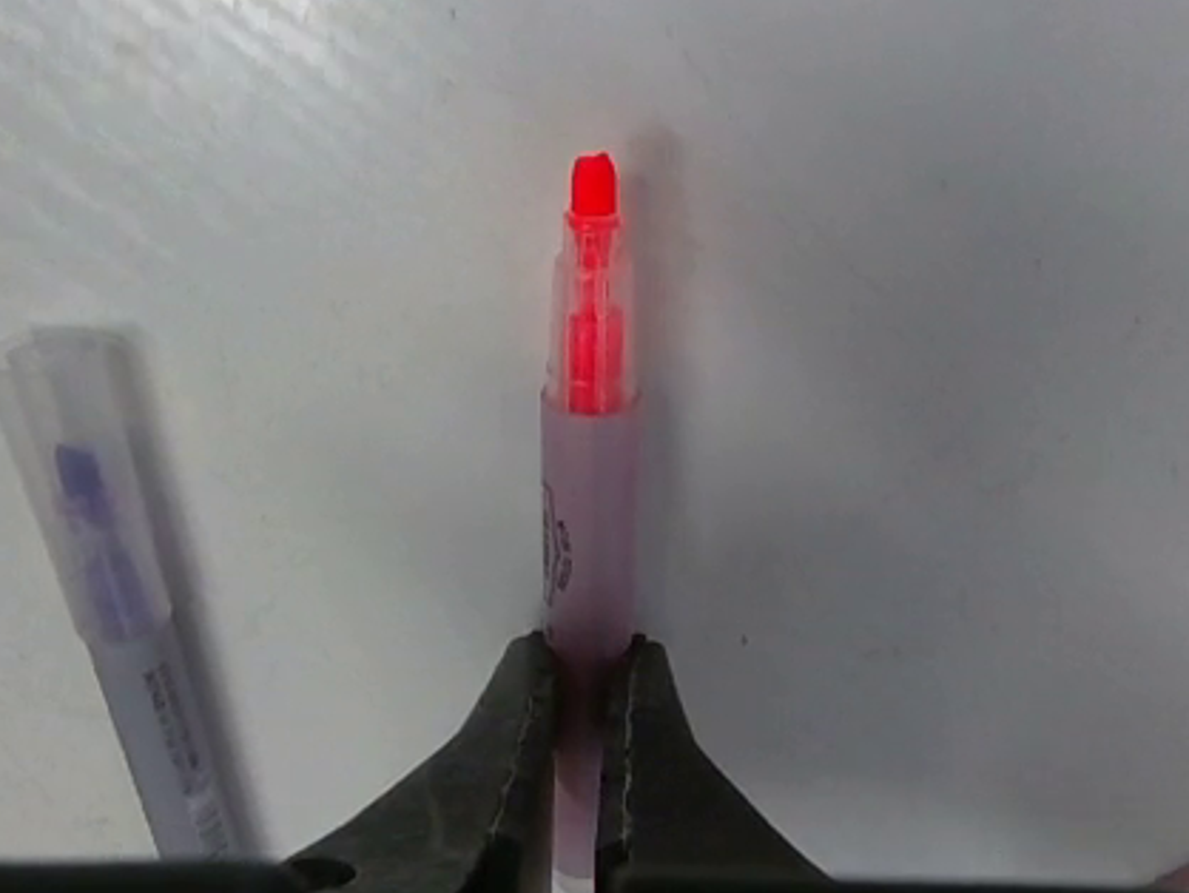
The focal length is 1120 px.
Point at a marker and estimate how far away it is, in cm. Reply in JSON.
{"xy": [593, 396], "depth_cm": 11.9}
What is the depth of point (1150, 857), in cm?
17.2
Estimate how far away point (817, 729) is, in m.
0.158
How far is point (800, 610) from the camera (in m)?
0.147
